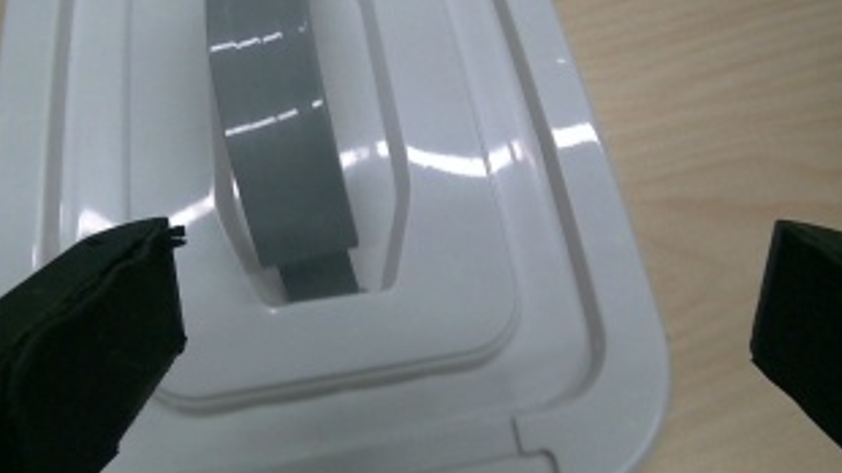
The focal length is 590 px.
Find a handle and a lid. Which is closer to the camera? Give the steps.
Handle: at (278, 115), depth ~ 13.3 cm
Lid: at (487, 156), depth ~ 17.5 cm
Compare the depths: 13.3 < 17.5
Answer: handle
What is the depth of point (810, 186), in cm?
18.9
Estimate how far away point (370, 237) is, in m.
0.160
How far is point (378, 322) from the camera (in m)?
0.148
